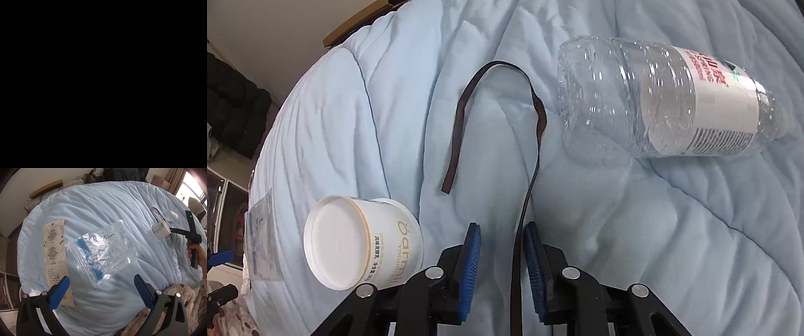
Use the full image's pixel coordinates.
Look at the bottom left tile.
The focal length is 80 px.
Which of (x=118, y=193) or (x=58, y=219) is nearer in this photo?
(x=58, y=219)

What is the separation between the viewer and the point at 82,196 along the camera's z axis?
0.182m

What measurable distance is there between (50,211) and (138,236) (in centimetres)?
26.8

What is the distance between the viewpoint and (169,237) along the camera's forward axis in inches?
9.77

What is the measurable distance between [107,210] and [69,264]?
153mm

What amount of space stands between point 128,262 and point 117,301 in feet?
0.292

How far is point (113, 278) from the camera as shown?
157 mm

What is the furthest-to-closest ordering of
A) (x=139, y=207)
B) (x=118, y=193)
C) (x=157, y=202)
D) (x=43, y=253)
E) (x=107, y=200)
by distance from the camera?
(x=157, y=202) → (x=139, y=207) → (x=118, y=193) → (x=107, y=200) → (x=43, y=253)

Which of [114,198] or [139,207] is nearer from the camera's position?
[114,198]

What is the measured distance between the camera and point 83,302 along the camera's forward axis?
0.434 ft

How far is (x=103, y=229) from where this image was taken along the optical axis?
16.5 centimetres

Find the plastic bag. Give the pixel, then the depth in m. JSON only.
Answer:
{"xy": [102, 250], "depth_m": 0.158}

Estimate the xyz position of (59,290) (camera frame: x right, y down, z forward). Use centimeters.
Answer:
(-5.0, 4.2, 7.6)

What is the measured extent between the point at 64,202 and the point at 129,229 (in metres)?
0.208

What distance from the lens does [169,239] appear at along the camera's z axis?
0.246m

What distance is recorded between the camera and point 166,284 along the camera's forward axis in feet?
0.580

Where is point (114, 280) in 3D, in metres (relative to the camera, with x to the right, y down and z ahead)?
(0.026, 0.053, 0.157)

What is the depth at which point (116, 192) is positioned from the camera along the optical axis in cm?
20.8
